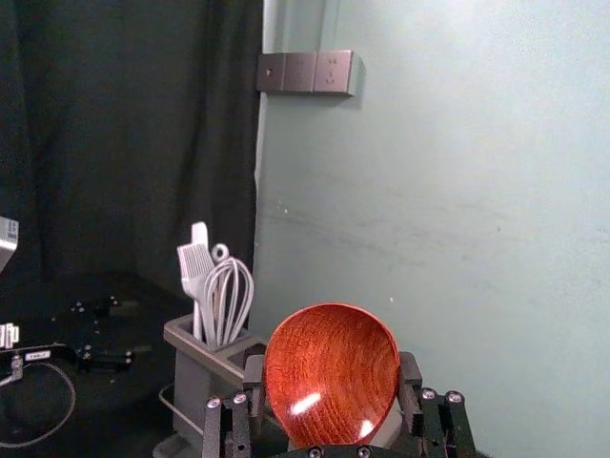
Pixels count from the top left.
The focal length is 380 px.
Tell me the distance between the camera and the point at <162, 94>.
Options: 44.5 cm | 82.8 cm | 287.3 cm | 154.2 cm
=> 82.8 cm
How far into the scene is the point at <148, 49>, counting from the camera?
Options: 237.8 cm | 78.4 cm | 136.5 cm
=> 78.4 cm
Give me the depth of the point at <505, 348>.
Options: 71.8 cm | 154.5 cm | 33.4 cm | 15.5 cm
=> 71.8 cm
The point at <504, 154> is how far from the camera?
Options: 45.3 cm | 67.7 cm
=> 67.7 cm
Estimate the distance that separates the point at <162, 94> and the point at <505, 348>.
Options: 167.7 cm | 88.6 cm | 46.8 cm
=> 88.6 cm
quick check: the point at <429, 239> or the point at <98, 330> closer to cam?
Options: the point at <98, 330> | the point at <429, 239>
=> the point at <98, 330>
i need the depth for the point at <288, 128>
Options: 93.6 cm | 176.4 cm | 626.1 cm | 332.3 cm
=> 93.6 cm
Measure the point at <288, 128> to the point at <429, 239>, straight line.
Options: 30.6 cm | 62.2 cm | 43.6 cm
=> 43.6 cm
